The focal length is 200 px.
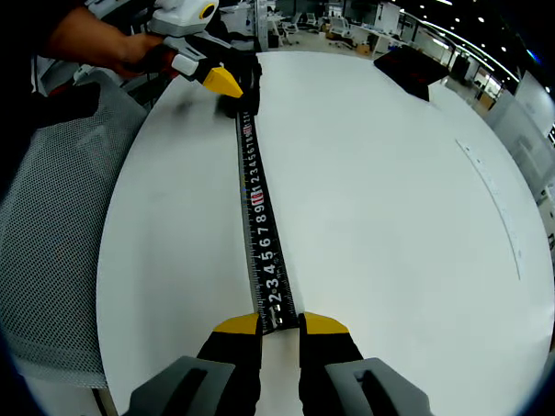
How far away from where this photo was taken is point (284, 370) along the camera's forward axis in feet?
0.33

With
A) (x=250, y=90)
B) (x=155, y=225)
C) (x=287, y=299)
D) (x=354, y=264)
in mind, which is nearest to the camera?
(x=287, y=299)

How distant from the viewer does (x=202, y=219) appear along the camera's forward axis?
160mm

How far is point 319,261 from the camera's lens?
141mm

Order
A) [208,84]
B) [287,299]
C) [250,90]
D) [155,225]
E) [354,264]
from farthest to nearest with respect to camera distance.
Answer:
[250,90] → [208,84] → [155,225] → [354,264] → [287,299]

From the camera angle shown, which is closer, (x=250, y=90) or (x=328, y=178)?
(x=328, y=178)

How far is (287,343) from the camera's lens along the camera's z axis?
4.32 inches

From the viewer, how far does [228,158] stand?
0.20m

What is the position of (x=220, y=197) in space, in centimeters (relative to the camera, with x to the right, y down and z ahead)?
(-5.1, -0.9, 17.1)

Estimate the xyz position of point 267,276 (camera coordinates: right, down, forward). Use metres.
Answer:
(-0.006, 0.042, 0.114)

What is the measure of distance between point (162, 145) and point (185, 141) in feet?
0.12

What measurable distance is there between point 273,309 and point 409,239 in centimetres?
13.5

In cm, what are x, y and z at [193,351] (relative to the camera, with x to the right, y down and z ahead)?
(-6.3, 10.5, 10.5)

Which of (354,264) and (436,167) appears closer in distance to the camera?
(354,264)

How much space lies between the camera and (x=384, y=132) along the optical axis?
0.717 ft

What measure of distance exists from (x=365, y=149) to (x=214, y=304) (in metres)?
0.22

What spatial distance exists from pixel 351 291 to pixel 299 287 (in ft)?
0.13

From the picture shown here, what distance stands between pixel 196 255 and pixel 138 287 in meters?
0.07

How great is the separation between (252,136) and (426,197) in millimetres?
204

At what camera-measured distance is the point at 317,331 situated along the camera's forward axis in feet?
0.26

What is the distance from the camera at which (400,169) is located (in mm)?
187

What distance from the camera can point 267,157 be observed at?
0.639ft

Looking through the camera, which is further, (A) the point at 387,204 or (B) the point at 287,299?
(A) the point at 387,204
